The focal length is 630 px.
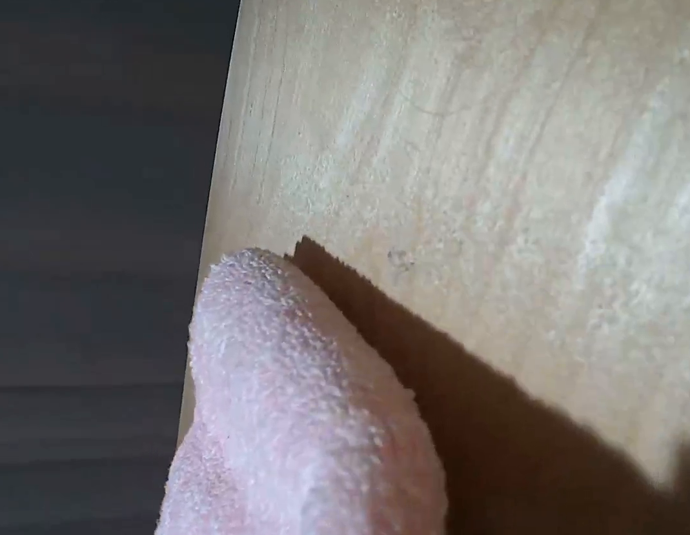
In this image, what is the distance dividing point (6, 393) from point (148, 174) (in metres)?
0.438

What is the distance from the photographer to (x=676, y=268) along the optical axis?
0.279 ft

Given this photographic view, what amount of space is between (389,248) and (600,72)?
72 mm

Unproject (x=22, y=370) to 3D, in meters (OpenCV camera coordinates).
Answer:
(-0.513, 0.152, 0.968)

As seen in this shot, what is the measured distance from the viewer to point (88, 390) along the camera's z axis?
1.031 meters

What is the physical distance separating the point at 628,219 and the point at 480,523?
0.067 meters

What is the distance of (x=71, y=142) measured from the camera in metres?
0.827

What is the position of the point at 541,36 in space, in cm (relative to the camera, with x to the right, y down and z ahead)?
(3.5, -4.2, 11.4)

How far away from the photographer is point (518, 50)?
120 mm

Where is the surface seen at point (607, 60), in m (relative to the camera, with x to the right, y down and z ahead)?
(0.041, -0.033, 0.100)

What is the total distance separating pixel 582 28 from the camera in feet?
0.344

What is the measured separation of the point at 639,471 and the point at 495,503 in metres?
0.037

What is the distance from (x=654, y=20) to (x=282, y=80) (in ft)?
0.544

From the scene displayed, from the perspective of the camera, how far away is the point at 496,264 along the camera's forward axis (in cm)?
12.2

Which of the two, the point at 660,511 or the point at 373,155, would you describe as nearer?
the point at 660,511

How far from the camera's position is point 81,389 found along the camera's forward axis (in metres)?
1.023

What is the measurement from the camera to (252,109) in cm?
27.1

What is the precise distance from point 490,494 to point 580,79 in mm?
78

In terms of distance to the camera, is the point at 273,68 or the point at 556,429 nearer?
the point at 556,429

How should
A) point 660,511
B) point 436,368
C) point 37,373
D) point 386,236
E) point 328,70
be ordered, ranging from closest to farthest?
point 660,511 → point 436,368 → point 386,236 → point 328,70 → point 37,373

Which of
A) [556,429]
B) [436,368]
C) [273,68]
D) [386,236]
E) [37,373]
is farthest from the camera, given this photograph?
[37,373]

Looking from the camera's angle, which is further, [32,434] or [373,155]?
[32,434]

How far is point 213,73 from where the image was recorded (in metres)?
0.848
